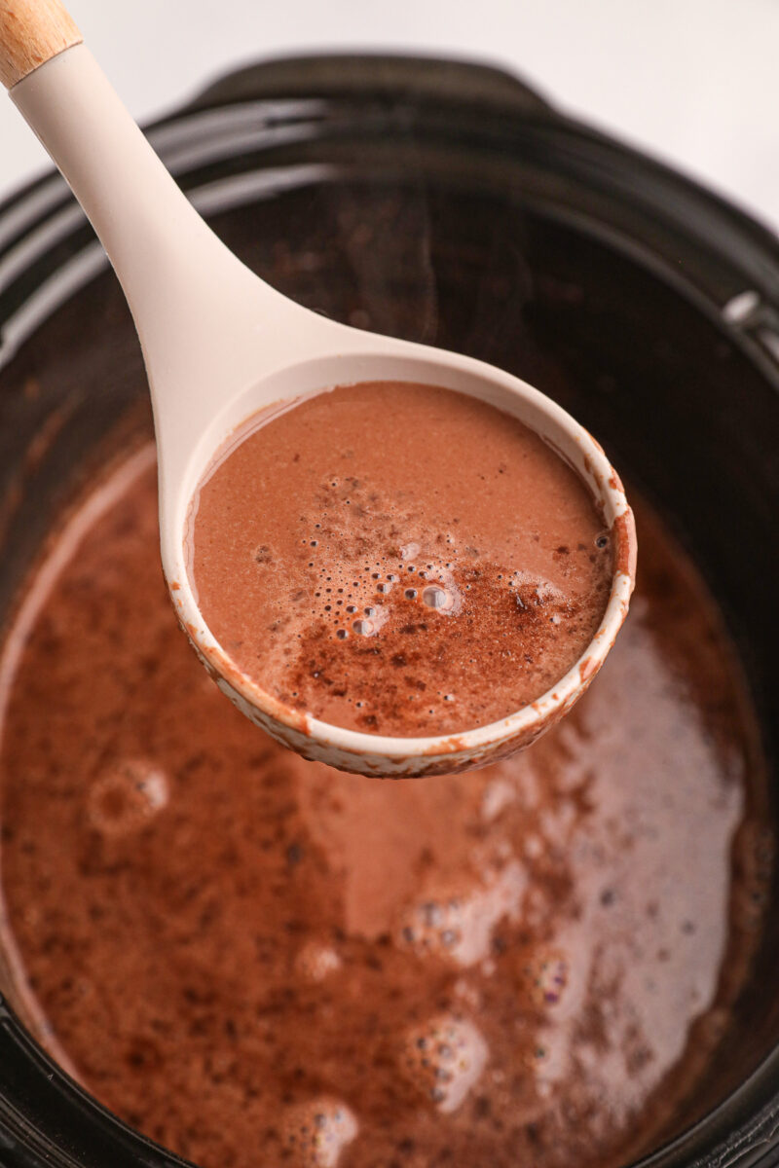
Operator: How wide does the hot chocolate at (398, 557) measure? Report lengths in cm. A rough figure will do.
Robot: ~8 cm.
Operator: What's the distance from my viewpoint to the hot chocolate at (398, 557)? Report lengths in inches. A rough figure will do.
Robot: ~12 in.
